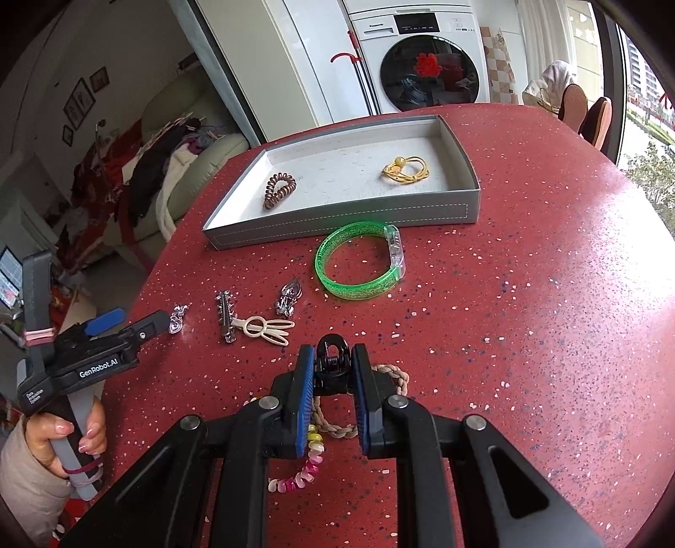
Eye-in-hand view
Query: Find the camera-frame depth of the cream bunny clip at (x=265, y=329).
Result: 19.8 centimeters.
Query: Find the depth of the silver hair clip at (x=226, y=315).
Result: 21.7 centimeters.
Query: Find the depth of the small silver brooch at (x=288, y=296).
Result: 20.8 centimeters.
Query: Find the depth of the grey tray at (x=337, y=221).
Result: 22.8 centimeters.
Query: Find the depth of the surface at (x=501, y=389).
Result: 12.1 centimeters.
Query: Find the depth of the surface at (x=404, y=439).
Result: 6.0 centimeters.
